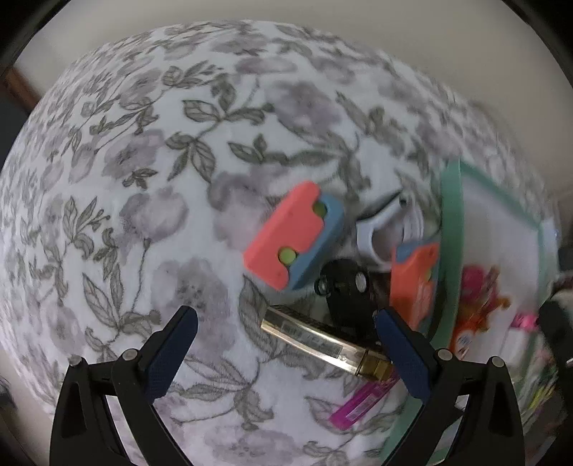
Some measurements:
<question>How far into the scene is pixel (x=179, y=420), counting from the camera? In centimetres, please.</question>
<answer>12.3</answer>
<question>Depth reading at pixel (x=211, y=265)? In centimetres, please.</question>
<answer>14.7</answer>
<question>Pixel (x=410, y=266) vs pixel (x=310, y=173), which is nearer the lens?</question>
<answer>pixel (x=410, y=266)</answer>
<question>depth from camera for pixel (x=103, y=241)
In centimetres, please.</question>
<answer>14.2</answer>
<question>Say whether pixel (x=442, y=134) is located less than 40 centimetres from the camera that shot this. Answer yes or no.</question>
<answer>yes</answer>
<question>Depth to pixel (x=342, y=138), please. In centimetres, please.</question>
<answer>16.9</answer>
